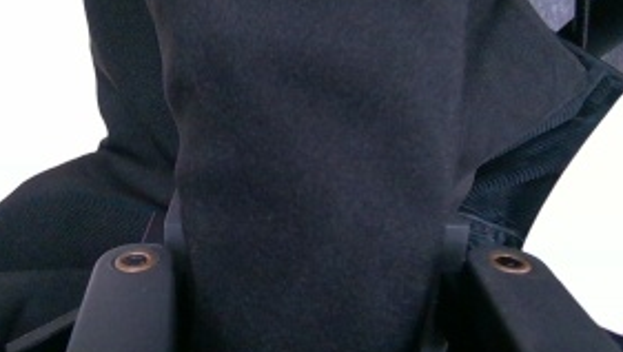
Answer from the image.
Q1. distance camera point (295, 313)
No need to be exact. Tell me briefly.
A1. Estimated at 7 centimeters.

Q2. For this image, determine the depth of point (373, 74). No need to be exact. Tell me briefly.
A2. Estimated at 8 centimeters.

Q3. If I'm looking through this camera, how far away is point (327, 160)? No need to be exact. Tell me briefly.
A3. It's about 8 centimeters away.

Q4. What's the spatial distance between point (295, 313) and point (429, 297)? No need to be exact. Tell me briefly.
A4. That's roughly 2 centimeters.

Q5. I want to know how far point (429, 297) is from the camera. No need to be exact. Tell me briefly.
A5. Point (429, 297) sits about 8 centimeters away.

